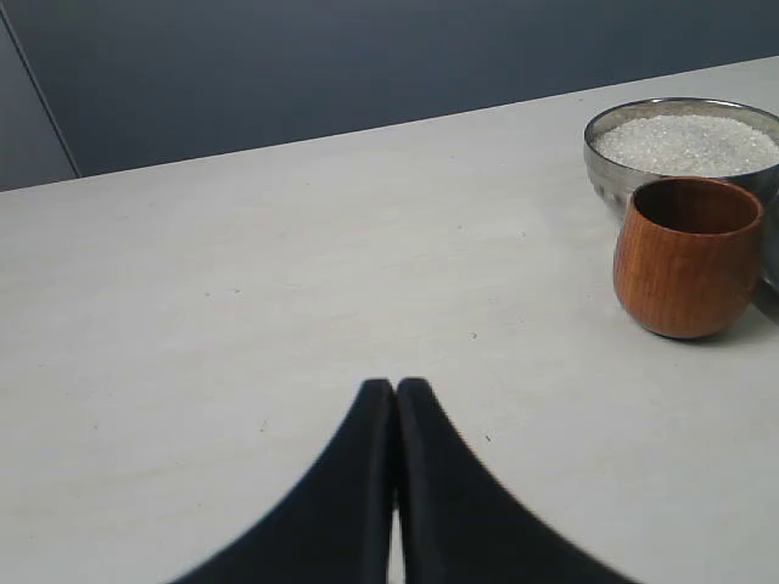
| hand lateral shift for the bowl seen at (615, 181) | right 0.15 m |
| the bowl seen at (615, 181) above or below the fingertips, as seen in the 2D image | above |
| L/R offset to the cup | right 0.15 m |
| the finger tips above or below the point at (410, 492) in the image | above |
